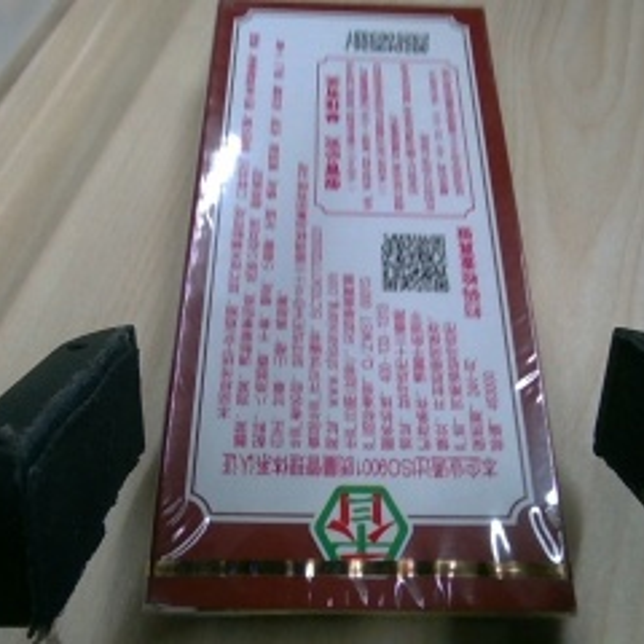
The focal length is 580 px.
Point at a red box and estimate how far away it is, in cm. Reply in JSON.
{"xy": [358, 309], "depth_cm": 9.5}
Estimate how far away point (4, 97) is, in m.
0.143
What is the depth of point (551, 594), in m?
0.078
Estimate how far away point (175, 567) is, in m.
0.078
